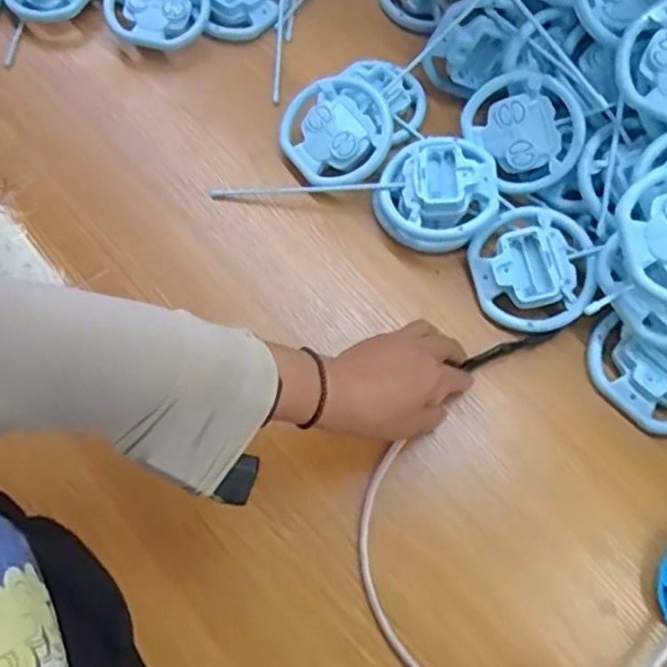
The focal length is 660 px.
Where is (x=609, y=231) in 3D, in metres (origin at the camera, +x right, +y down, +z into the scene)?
(0.227, -0.087, 0.548)

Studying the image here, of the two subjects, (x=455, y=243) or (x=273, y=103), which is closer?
(x=455, y=243)

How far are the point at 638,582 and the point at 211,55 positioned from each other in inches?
23.76

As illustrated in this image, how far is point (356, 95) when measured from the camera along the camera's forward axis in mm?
614

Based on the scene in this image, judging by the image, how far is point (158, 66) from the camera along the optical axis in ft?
2.173

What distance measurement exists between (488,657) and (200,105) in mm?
527

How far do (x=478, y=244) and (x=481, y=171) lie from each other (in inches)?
2.48

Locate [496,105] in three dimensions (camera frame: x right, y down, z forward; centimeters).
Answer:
(14.6, -20.6, 57.3)

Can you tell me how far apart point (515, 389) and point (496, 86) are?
0.867ft

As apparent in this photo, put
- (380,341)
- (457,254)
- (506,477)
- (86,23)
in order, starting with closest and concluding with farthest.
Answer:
1. (380,341)
2. (506,477)
3. (457,254)
4. (86,23)

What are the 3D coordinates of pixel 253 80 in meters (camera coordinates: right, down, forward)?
(-0.082, -0.258, 0.638)

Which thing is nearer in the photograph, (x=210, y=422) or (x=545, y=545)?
(x=210, y=422)

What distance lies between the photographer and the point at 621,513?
52.9cm

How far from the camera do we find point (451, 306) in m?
0.572

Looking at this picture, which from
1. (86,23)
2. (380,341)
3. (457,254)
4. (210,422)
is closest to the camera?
(210,422)

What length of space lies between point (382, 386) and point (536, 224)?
0.219m

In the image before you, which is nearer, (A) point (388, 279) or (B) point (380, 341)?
(B) point (380, 341)

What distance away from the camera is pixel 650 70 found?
0.504 metres

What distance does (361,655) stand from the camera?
0.500m

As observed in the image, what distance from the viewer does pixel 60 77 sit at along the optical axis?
66.1 centimetres

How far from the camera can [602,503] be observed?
0.532 metres

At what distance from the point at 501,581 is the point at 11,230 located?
1.639 feet

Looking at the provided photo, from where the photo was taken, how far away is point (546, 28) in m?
0.571
